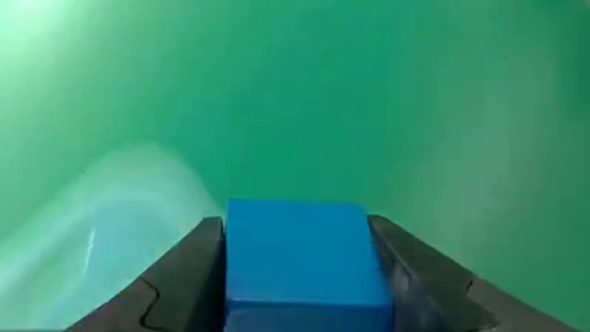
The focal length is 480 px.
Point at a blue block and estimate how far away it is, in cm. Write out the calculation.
Pixel: (310, 304)
Endpoints: (227, 298), (391, 305)
Apparent size = √((391 − 227)² + (305 − 298)²) = 164 px
Physical size ≈ 2.9 cm
Depth = focal length × physical size / apparent size = 480 × 2.9 / 164 = 8.5 cm
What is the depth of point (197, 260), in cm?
8.1
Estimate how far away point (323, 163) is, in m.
0.24
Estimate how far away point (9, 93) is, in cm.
29.1
